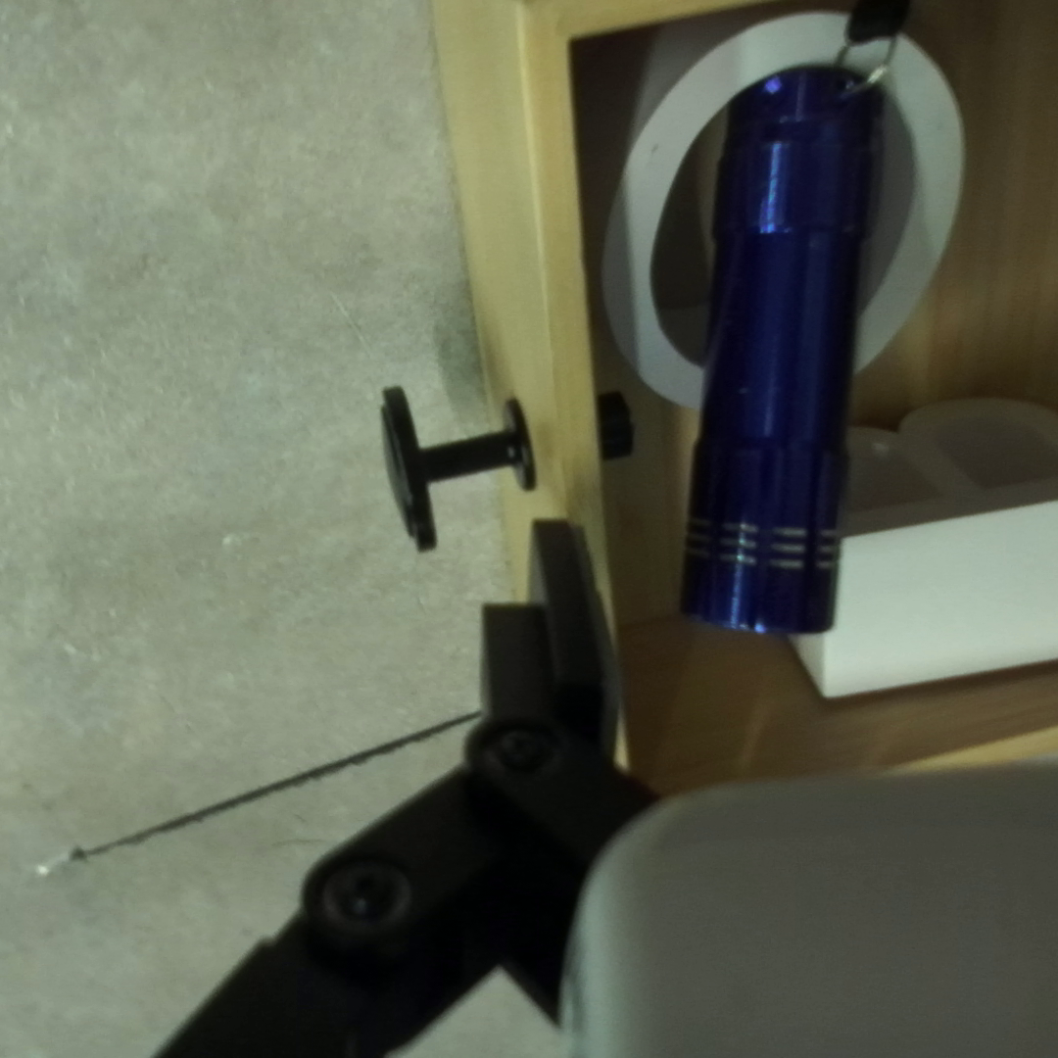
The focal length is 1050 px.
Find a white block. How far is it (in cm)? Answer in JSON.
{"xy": [999, 512], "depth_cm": 20.4}
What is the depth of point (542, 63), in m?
0.130
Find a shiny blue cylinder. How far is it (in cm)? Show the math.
Location: (803, 119)
Edges: (753, 630), (806, 68)
Span in pixels = √((806 - 753)² + (630 - 68)²) = 564 px
Real span ≈ 8.7 cm
Distance = focal length · real span / span in pixels = 1050 · 8.7 / 564 = 16.2 cm
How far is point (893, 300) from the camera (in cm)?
18.0
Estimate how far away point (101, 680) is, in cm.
24.3
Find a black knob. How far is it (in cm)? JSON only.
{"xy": [496, 450], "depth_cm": 18.7}
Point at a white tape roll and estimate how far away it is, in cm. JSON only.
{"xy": [711, 53], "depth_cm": 15.6}
